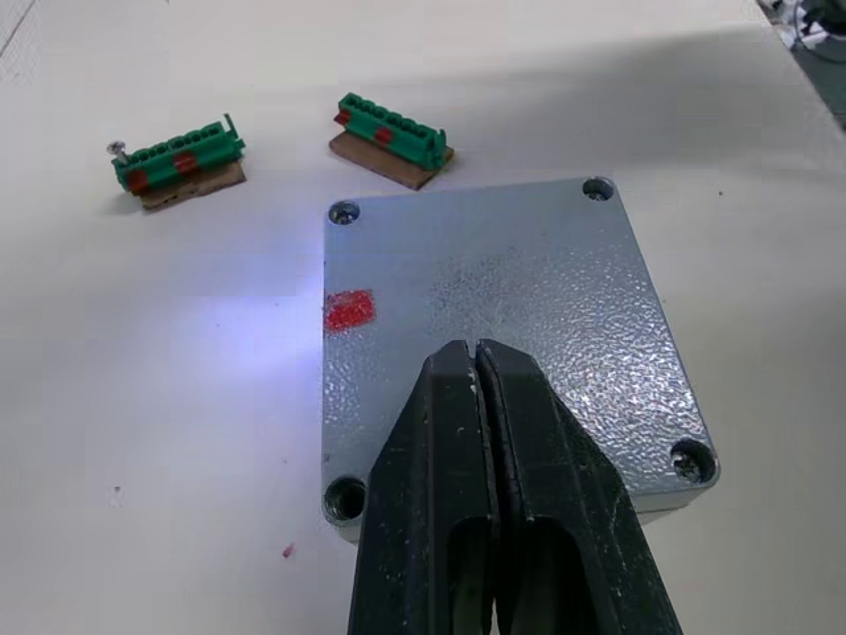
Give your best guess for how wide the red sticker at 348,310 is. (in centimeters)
1.1 cm

